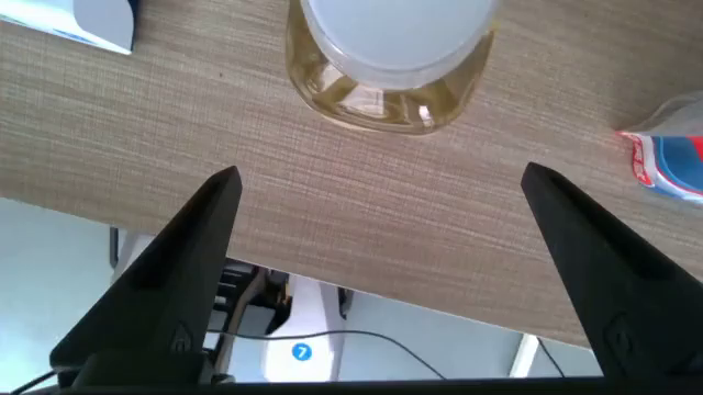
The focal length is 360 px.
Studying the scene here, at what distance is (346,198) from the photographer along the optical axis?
262mm

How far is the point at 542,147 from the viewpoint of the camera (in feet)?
0.840

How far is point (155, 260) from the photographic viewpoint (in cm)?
8.3

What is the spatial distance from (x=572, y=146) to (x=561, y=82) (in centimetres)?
4.6

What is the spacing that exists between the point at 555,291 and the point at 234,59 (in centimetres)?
29.5

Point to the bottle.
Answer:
(387, 49)

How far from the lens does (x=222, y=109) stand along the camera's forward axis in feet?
0.813

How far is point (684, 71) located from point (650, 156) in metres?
0.061

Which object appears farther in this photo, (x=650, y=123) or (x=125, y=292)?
(x=650, y=123)

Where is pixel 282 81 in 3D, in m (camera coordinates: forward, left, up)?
(0.245, 0.045, 0.078)

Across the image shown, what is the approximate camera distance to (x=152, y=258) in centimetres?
8.3

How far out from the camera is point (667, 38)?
241 millimetres

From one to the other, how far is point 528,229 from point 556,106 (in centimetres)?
9.0

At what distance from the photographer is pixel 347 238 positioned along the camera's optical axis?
0.267m

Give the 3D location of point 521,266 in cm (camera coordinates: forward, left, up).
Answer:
(27.6, -13.3, -5.5)

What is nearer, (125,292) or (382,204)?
(125,292)

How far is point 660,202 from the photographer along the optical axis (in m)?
0.268
